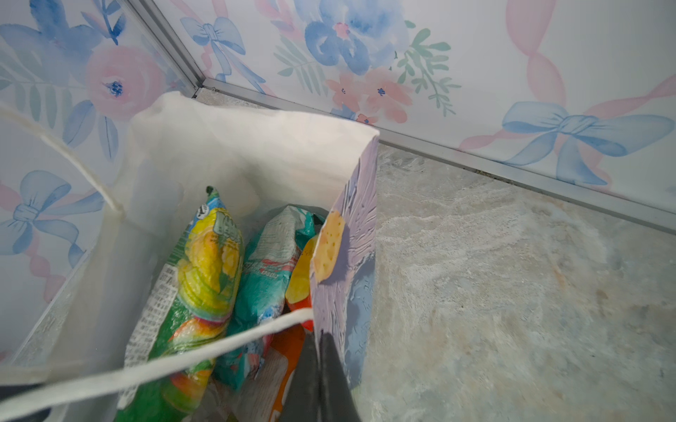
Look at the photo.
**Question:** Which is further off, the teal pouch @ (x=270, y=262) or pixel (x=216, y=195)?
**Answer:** That's the teal pouch @ (x=270, y=262).

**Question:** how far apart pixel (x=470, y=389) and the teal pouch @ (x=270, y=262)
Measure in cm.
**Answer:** About 28.7 centimetres apart.

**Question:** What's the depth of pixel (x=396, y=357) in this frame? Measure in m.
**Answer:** It's about 0.301 metres away.

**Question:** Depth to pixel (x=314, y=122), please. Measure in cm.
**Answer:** Roughly 14.4 centimetres.

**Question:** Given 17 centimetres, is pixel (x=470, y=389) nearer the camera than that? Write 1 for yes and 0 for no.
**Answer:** 0

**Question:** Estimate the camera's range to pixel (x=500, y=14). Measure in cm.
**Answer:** Approximately 23.2 centimetres.

